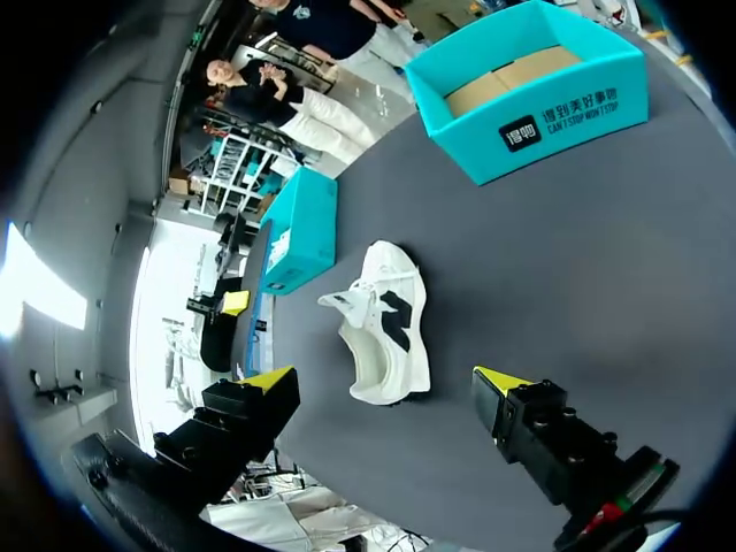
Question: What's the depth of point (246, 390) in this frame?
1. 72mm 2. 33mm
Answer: 1.

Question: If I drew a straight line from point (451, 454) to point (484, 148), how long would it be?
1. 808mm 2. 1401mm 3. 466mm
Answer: 3.

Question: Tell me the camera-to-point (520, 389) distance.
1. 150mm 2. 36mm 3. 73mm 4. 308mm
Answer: 3.

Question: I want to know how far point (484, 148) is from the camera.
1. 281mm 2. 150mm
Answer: 1.

